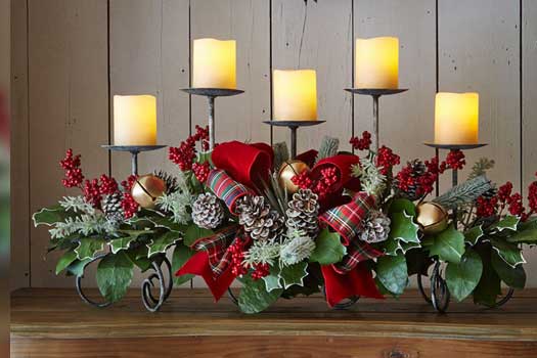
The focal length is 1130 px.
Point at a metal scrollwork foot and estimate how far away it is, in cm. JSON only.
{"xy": [163, 285], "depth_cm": 189.4}
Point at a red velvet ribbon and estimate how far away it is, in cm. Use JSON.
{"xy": [349, 283], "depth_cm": 180.6}
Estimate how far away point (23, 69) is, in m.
2.313
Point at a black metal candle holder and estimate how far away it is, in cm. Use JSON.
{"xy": [435, 275], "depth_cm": 188.8}
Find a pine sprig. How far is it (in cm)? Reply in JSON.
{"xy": [464, 192], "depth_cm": 186.8}
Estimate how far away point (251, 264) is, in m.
1.766
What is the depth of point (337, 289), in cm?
178.6
